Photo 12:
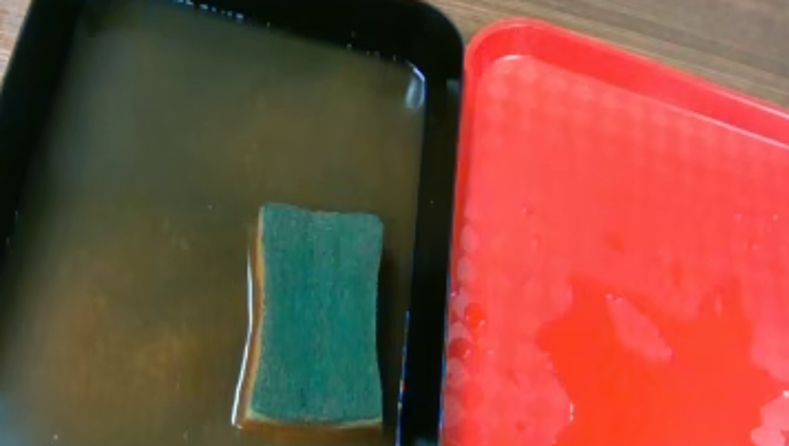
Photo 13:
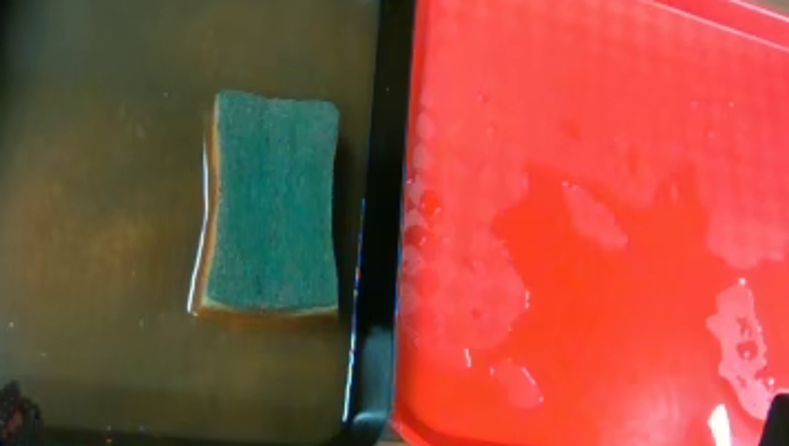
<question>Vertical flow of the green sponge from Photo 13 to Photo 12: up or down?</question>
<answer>down</answer>
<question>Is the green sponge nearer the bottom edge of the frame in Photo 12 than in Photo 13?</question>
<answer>yes</answer>
